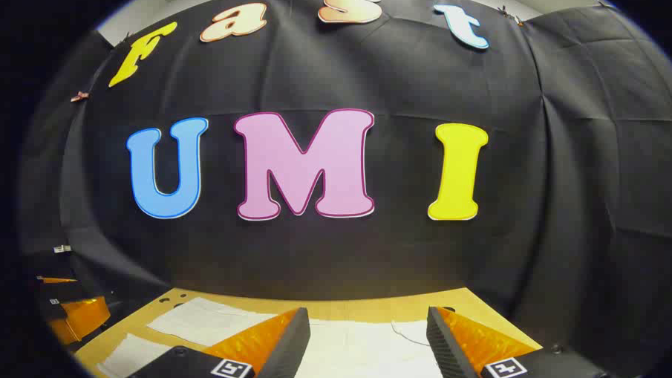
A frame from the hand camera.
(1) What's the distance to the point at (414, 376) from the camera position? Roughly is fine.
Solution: 25 cm.
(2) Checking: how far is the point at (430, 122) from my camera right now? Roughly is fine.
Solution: 51 cm.
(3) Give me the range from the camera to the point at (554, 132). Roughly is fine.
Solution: 44 cm.
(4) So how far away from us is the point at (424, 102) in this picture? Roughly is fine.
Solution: 50 cm.
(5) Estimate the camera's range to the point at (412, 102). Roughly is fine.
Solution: 50 cm.
